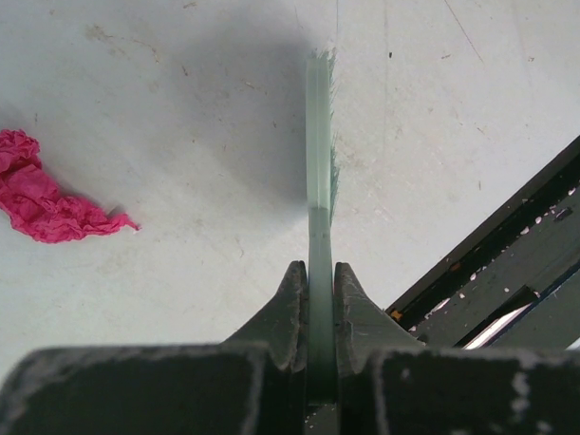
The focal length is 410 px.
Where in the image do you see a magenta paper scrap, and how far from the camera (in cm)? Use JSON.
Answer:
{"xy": [27, 186], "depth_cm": 25.7}

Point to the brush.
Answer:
[319, 172]

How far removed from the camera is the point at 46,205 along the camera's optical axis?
260 millimetres

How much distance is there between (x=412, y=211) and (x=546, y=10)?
0.163m

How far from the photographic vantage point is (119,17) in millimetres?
248

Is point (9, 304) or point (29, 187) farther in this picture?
point (9, 304)

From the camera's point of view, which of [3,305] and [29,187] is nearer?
[29,187]

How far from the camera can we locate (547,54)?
267mm

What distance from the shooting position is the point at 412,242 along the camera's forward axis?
29.9 centimetres

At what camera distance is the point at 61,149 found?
26.7 centimetres

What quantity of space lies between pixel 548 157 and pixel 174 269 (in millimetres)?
286

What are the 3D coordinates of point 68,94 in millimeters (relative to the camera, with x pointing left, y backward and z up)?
(131, -258, 74)

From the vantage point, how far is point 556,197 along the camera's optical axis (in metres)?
0.296

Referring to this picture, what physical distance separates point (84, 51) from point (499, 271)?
1.063 feet

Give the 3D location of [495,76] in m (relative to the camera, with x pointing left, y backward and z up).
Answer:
(-0.143, -0.269, 0.098)

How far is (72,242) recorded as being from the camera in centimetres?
28.4

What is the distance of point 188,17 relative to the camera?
250 millimetres

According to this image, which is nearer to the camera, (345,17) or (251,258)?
(345,17)

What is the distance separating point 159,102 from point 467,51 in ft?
0.670
